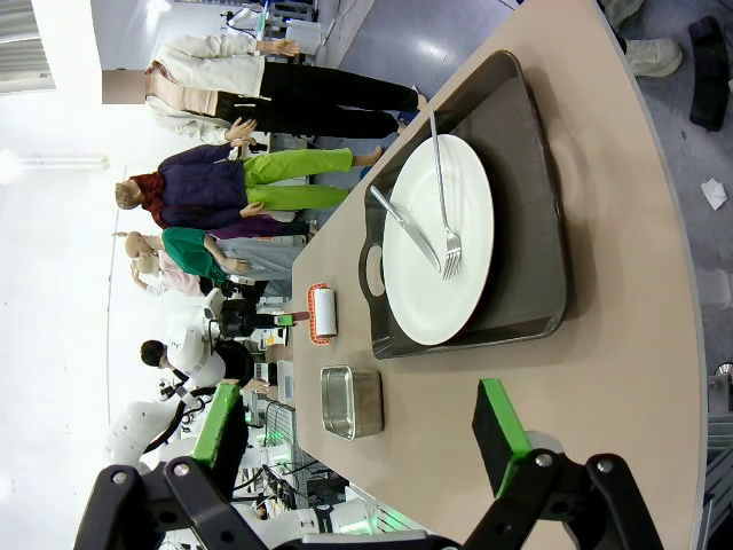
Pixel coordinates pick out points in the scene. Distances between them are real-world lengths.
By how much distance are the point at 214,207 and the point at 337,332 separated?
70.88 inches

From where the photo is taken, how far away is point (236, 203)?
243.5 cm

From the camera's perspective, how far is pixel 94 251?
12.479ft

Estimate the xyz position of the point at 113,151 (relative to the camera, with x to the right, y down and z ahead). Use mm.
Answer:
(-2953, -1516, 4065)

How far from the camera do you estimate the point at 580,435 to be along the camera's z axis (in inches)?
12.05

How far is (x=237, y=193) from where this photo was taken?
2422 millimetres

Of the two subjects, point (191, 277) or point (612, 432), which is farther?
point (191, 277)

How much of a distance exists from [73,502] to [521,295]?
4.772 m

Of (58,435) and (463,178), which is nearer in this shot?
(463,178)

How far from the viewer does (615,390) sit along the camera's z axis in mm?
279

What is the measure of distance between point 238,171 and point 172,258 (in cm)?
66.0

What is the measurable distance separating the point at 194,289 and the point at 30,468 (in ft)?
9.874

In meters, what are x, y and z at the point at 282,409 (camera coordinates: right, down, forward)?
(-0.474, 0.713, 2.219)

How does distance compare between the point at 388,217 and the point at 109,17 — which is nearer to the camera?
the point at 388,217

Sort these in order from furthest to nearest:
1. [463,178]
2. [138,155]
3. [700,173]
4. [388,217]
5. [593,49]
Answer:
[138,155], [700,173], [388,217], [463,178], [593,49]

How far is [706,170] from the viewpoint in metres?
0.845

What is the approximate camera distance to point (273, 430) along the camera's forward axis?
2438 mm

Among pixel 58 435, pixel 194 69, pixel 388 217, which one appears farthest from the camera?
pixel 58 435

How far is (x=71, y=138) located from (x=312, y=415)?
4540 mm

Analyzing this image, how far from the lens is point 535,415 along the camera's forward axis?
1.179ft

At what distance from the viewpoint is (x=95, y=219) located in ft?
12.711

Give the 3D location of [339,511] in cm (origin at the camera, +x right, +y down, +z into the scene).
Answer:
(-7.6, 63.1, 102.3)

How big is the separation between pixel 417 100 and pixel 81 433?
4.249 m
